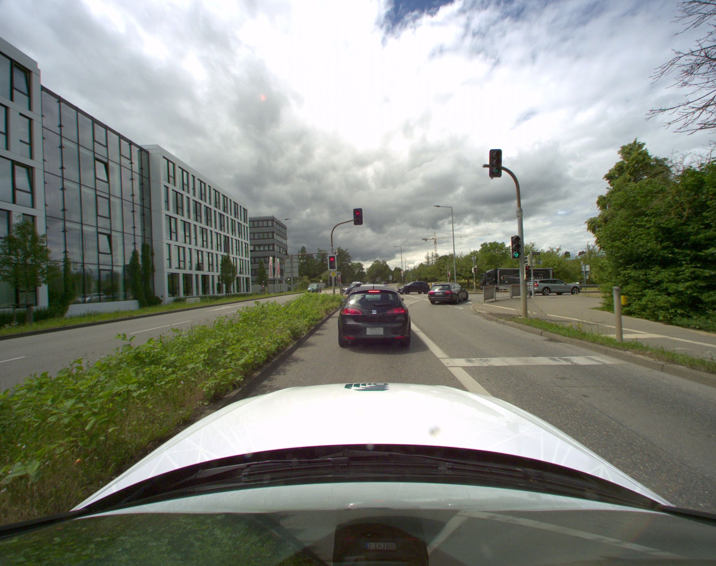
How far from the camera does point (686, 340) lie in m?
6.73

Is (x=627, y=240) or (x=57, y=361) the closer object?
(x=57, y=361)

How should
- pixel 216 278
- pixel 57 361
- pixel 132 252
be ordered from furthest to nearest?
pixel 216 278
pixel 132 252
pixel 57 361

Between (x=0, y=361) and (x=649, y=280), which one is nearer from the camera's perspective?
(x=0, y=361)

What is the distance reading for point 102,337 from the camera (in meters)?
8.41

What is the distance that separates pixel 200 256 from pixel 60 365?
1536 inches

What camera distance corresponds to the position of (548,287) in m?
23.5

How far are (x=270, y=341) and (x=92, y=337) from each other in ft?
24.5

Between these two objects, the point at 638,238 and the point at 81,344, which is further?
the point at 638,238

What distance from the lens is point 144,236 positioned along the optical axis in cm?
3166

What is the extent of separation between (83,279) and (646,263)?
38410 mm

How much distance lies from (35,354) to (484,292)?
19380 mm

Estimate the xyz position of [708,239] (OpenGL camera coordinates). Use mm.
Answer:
(11655, 1396, -9045)

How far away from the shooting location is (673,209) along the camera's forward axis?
944 cm

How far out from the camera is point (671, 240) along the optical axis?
9.63m

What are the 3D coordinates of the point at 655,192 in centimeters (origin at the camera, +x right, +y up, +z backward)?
(1147, 343, -1050)

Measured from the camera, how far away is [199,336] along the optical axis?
6126mm

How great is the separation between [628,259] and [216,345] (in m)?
15.2

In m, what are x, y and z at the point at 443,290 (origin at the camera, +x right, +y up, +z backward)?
(5.25, -0.61, -17.46)

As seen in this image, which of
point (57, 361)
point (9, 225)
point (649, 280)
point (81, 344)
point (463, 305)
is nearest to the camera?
point (57, 361)

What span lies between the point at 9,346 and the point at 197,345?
7.02 m

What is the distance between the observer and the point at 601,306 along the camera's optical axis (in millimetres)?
12910

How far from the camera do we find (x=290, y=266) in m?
43.9
